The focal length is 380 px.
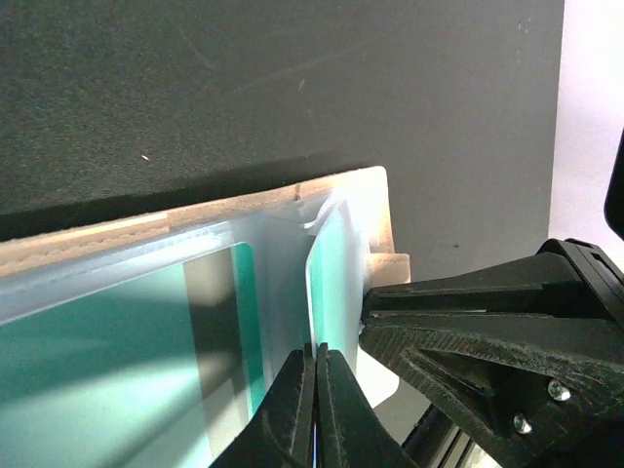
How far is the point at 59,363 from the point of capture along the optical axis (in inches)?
2.70

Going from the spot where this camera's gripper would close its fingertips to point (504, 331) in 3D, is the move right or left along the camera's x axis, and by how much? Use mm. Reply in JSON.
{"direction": "right", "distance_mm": 61}

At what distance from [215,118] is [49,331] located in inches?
2.36

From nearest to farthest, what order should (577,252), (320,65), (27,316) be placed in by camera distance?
(27,316), (320,65), (577,252)

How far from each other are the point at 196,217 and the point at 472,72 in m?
0.224

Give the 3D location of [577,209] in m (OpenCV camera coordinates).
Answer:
(0.411, -0.043, 0.587)

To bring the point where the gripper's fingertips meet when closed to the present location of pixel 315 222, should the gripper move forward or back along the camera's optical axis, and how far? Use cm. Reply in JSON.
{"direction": "forward", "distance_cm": 1.7}

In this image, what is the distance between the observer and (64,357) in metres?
0.069

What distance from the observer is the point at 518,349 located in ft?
0.384

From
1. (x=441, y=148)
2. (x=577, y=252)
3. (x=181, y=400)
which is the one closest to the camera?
(x=181, y=400)

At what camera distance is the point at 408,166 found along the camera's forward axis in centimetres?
18.4

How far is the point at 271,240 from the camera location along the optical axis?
107mm

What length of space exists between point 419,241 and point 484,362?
0.072 m

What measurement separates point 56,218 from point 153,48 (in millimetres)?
42

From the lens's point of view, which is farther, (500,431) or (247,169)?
(500,431)

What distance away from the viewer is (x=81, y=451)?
0.073 meters

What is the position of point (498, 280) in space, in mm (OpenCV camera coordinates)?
(70, 16, 142)

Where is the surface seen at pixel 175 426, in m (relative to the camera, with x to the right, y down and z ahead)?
(-0.033, 0.045, 0.090)

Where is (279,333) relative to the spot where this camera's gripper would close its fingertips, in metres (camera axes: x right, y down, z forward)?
(-0.010, -0.005, 0.016)

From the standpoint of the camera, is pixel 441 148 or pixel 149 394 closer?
pixel 149 394

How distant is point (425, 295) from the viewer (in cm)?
14.1

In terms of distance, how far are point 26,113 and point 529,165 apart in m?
0.457

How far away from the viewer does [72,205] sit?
0.073 m

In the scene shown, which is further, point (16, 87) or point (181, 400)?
point (181, 400)

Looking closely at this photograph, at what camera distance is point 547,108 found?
470mm

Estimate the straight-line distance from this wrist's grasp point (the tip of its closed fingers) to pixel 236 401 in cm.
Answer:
2.7

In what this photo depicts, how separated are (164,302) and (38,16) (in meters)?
0.058
